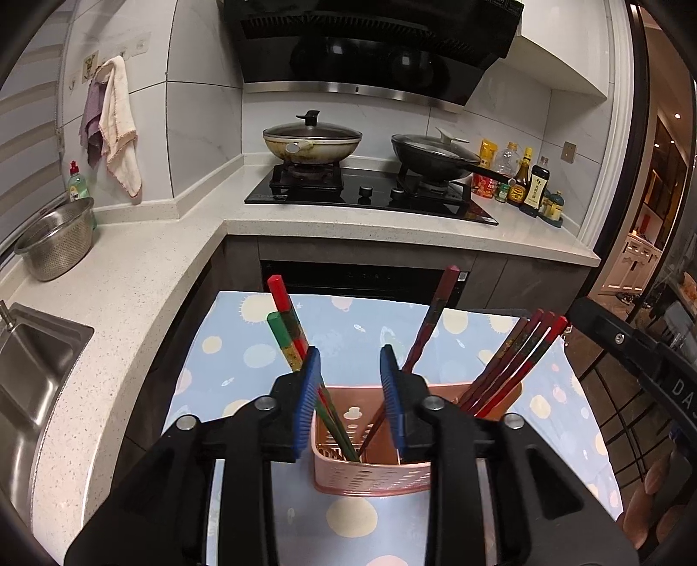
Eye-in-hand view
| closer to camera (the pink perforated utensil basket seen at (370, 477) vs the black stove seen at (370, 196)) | The pink perforated utensil basket. |
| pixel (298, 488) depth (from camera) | 22.3 cm. |
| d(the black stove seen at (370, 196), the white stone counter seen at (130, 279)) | 63.2 cm. |
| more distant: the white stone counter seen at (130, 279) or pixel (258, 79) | Pixel (258, 79). |
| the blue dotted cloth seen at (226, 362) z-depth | 34.2 cm. |
